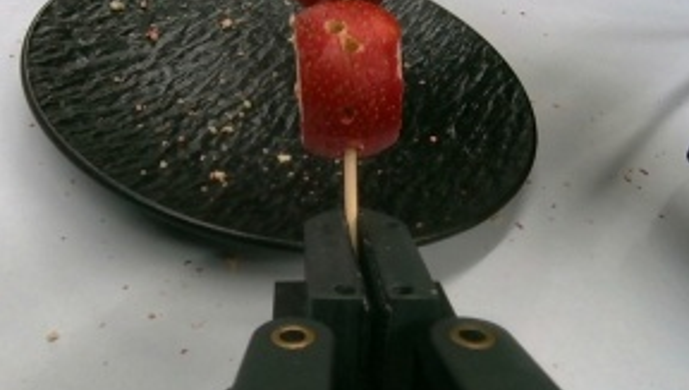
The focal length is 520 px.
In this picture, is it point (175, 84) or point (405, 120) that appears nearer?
point (175, 84)

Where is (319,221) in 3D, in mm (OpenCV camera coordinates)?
(-5, 6, 108)

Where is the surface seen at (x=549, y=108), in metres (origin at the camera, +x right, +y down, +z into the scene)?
(0.106, -0.045, 0.285)

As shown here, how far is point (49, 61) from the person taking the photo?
18.4 centimetres

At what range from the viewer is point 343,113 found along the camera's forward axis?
3.80 inches

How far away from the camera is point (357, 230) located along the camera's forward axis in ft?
0.34

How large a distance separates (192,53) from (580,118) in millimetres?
199

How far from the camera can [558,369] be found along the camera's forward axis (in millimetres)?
169

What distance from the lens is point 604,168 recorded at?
0.26 metres

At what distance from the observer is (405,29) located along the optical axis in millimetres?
276

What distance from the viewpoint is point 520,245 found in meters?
0.20

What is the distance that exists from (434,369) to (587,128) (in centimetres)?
24.4

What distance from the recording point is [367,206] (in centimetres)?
18.0

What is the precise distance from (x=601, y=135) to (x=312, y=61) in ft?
0.74

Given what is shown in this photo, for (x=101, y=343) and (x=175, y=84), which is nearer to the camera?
(x=101, y=343)

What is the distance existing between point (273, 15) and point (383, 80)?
7.40 inches

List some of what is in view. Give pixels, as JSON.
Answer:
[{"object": "skewer", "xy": [352, 190]}]

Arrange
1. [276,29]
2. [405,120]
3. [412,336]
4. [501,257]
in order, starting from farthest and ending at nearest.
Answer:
[276,29], [405,120], [501,257], [412,336]
